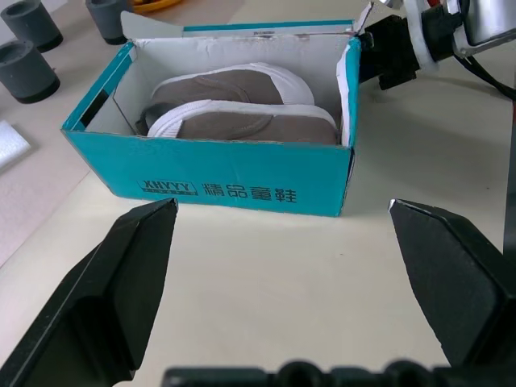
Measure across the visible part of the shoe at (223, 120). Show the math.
Physical size ≈ 14.6 cm
Opposite edges: (159, 118), (335, 125)
Size in the image = √((335 - 159)² + (125 - 118)²) = 176 px
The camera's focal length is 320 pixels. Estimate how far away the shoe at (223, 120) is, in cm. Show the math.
Distance = focal length × physical size / size in the image = 320 × 14.6 / 176 = 26.5 cm
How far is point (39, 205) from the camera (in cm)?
32.0
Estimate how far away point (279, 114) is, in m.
0.26
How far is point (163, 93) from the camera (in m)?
0.29
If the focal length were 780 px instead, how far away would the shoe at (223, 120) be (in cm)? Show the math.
Distance = focal length × physical size / size in the image = 780 × 14.6 / 176 = 64.7 cm
